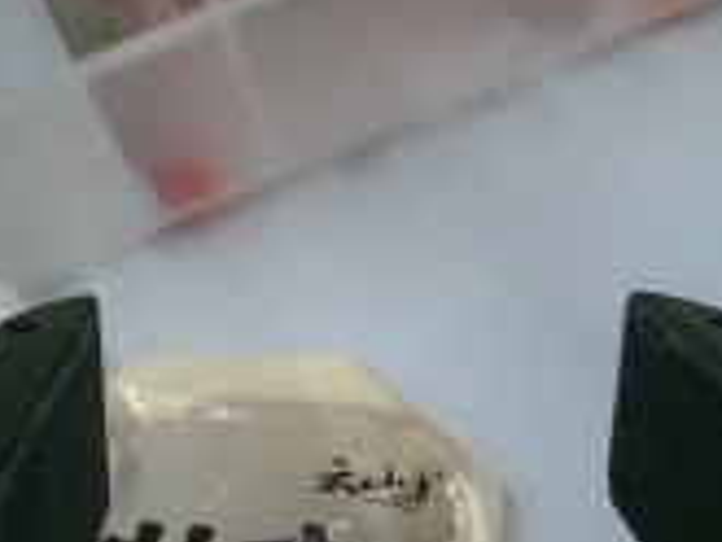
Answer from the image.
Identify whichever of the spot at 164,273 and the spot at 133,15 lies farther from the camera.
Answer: The spot at 164,273.
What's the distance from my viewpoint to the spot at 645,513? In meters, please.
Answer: Around 0.091 m.
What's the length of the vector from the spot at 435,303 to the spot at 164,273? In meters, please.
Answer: Around 0.052 m.
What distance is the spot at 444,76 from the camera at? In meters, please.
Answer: Around 0.182 m.
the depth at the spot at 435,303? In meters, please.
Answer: Around 0.172 m.
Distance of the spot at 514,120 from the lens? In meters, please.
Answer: Around 0.195 m.
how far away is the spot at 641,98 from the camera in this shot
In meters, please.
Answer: Around 0.196 m.
